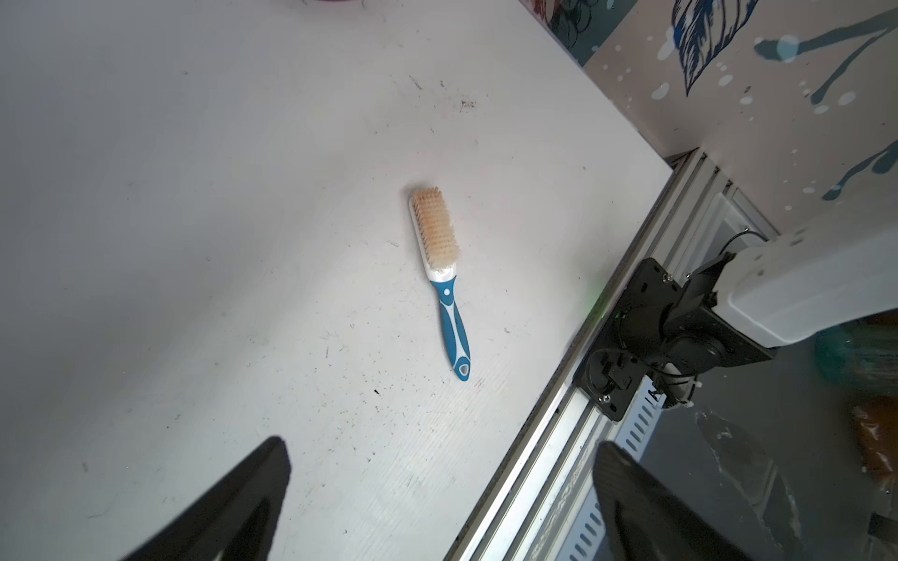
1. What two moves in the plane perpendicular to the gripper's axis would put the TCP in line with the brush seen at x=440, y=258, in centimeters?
left by 0.3 centimetres, down by 4.2 centimetres
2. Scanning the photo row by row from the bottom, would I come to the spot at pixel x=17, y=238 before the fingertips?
no
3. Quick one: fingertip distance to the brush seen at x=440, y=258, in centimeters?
~23.1 centimetres
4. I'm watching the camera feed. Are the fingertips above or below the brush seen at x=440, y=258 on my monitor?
below
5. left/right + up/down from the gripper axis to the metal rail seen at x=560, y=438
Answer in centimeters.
right by 13.1 centimetres, down by 22.5 centimetres
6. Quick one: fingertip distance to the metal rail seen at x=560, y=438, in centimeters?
~31.3 centimetres
